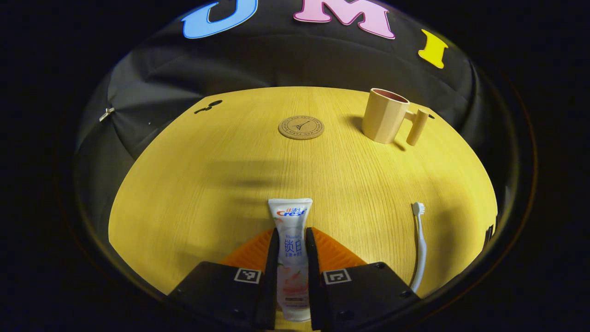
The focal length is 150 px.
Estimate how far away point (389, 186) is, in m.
0.187
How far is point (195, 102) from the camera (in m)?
0.488
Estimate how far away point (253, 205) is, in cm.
17.1
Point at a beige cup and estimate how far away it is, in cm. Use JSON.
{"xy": [388, 105], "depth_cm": 19.1}
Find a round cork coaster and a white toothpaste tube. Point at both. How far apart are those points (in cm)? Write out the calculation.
Round cork coaster: at (302, 127), depth ≈ 28.3 cm
White toothpaste tube: at (289, 210), depth ≈ 15.0 cm
Gap across the image ≈ 14.5 cm
Depth gap = 28.3 - 15.0 = 13.3 cm
Total distance = √(gap across the image² + depth gap²) = √(14.5² + 13.3²) = 19.7 cm
